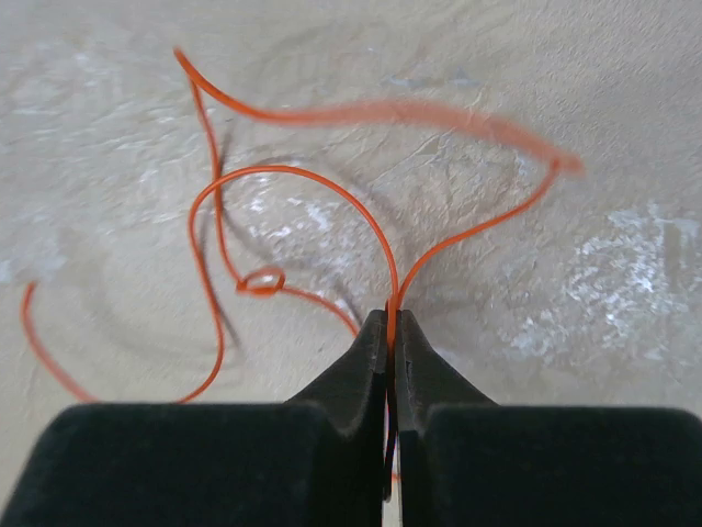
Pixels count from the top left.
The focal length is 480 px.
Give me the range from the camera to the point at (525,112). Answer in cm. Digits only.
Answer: 13.6
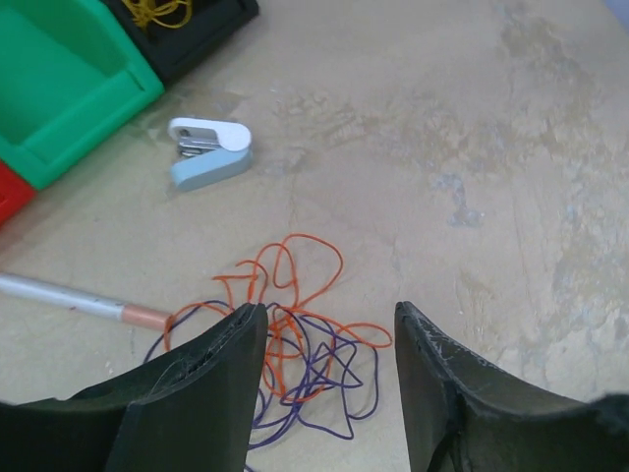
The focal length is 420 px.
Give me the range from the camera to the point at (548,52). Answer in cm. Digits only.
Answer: 46.3
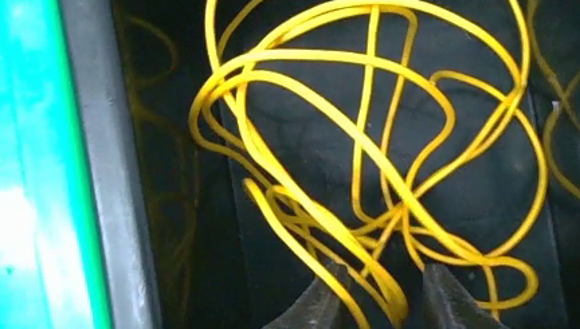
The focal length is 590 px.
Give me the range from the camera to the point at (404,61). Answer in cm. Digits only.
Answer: 17.8
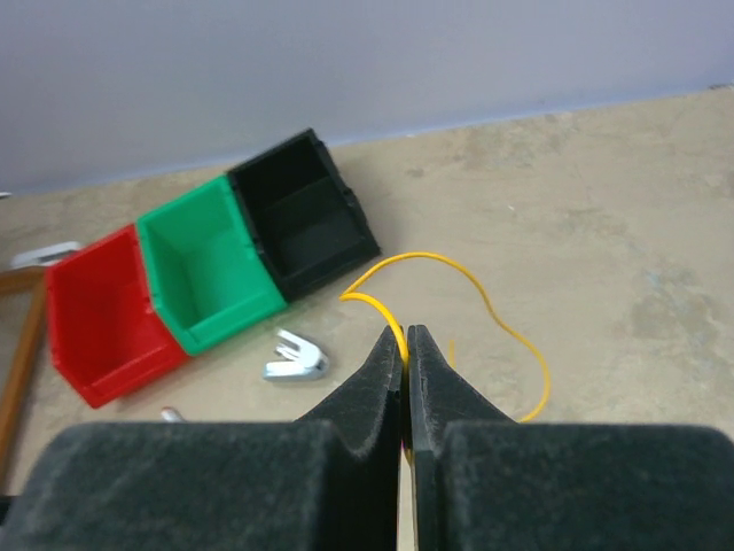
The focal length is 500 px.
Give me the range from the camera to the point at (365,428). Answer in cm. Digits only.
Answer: 7.5
